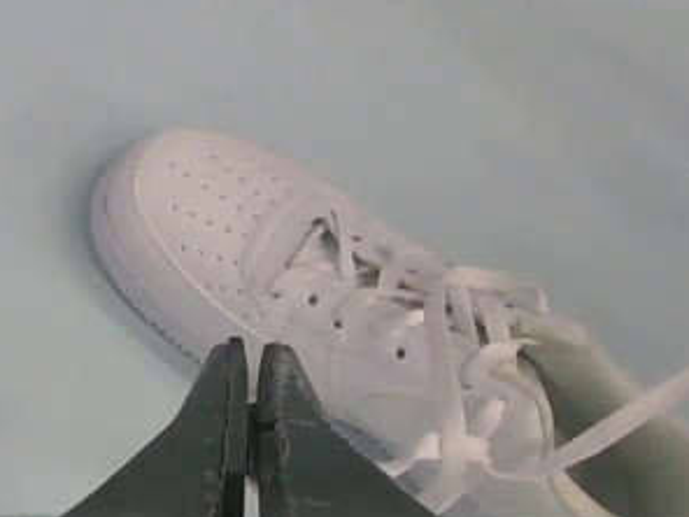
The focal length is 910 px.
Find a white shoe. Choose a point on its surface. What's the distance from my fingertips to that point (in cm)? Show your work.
Where the fingertips would meet: at (252, 367), depth ≈ 14.9 cm
White shoe: at (226, 241), depth ≈ 35.6 cm
Ahead = object depth - fingertip depth = 35.6 - 14.9 = 20.7 cm
Right of the fingertips ≈ -1.3 cm
Down from the fingertips ≈ -2.5 cm
Total distance = √(ahead² + right² + down²) = √(20.7² + (-1.3)² + (-2.5)²) = 20.9 cm
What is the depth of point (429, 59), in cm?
48.6
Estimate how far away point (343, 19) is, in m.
0.477
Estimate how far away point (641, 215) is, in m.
0.502
